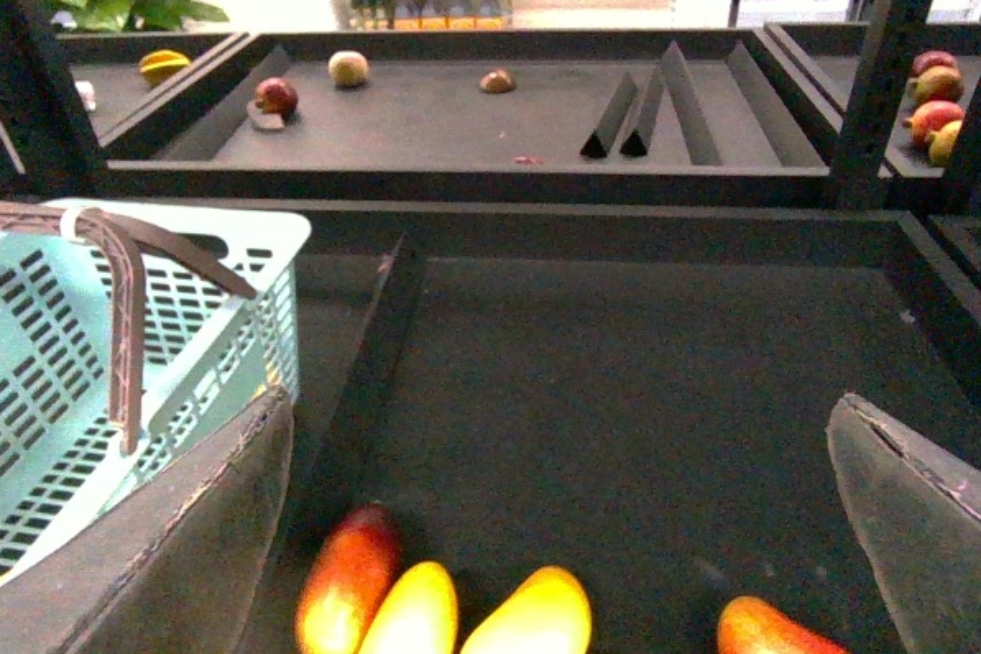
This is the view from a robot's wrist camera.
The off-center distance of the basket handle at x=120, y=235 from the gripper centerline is 23 centimetres to the left.
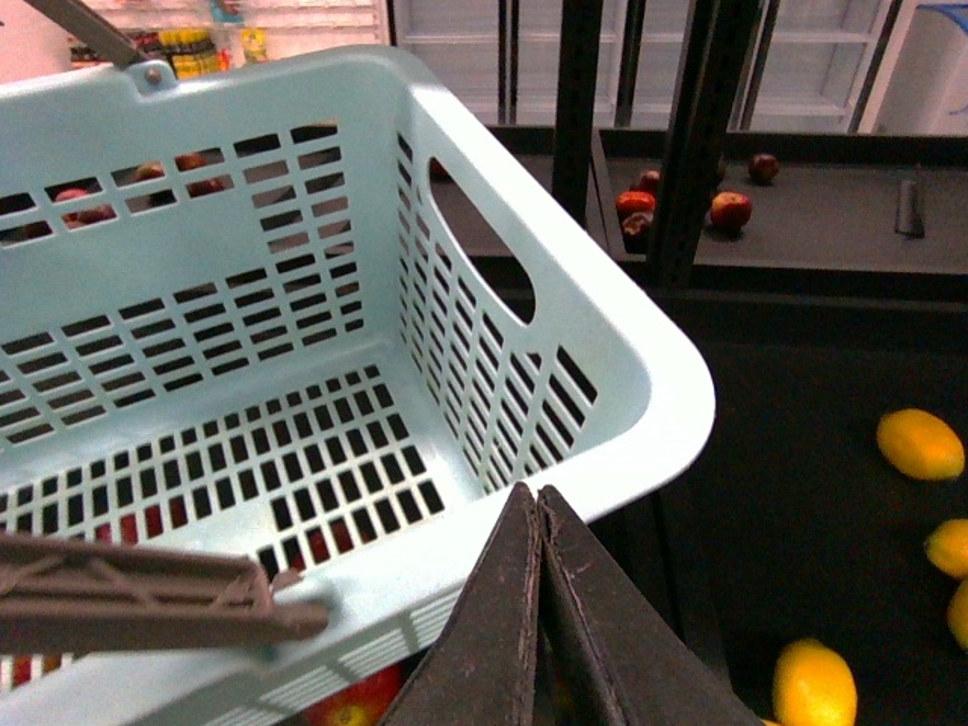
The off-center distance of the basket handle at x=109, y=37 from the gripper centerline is 18 centimetres to the left.
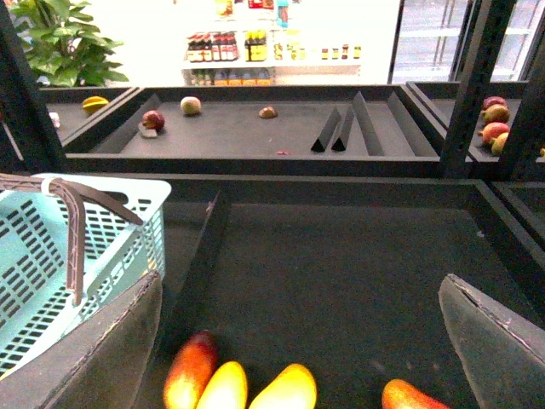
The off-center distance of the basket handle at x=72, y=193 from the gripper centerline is 23 centimetres to the left.
